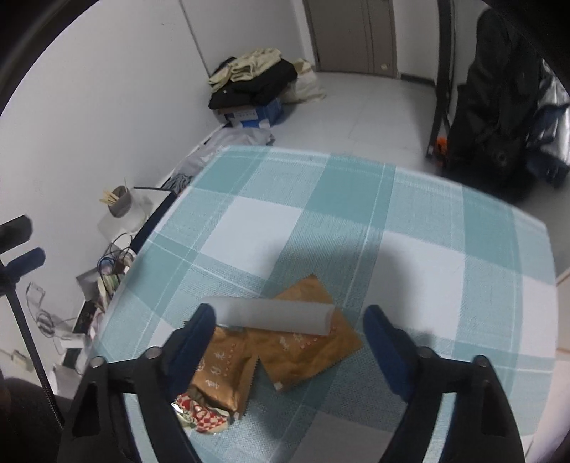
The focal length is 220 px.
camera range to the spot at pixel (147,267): 19cm.
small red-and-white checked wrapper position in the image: (200,415)
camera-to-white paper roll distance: 13cm.
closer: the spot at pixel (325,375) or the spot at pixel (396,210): The spot at pixel (325,375).
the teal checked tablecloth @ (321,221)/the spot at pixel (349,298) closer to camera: The spot at pixel (349,298).
